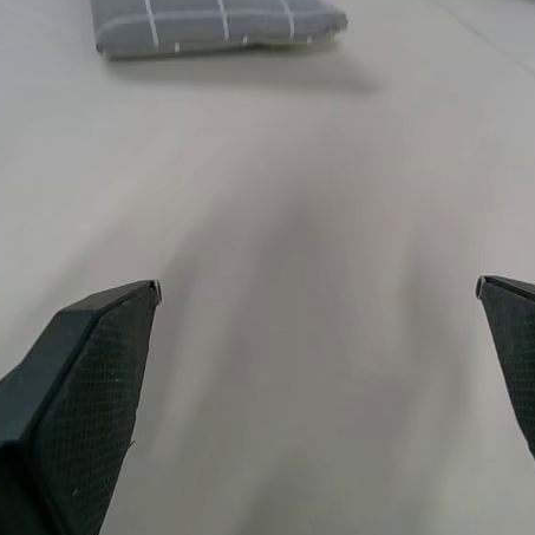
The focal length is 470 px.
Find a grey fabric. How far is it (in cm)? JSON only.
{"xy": [139, 20], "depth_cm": 22.1}
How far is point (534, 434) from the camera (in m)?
0.080
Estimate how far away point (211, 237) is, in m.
0.171
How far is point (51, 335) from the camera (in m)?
0.070
